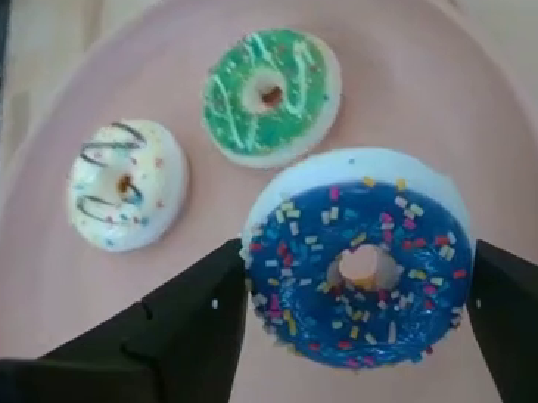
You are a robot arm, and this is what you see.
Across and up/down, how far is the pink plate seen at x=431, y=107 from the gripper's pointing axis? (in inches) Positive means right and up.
+1.0, +1.0
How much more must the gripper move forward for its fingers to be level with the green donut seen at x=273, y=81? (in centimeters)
6.1
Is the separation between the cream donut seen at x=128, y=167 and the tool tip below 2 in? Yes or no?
No.
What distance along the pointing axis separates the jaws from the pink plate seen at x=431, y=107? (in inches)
1.7
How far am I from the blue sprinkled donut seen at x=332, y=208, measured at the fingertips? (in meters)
0.025
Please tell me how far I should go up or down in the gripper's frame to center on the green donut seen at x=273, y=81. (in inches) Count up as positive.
+1.2
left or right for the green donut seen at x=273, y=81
left
